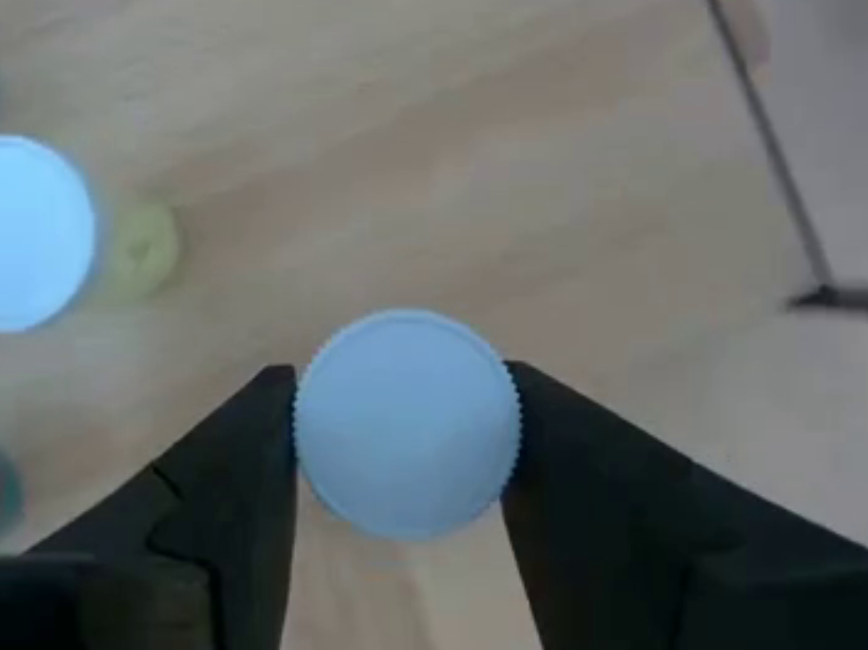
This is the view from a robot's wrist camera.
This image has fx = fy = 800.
For the gripper to line itself up with the white bottle cap located at (1,213), does it need to move left or right?
Answer:
Left
Considering only up and down in the image, which one takes the gripper toward the white bottle cap located at (1,213)?
Answer:
Up
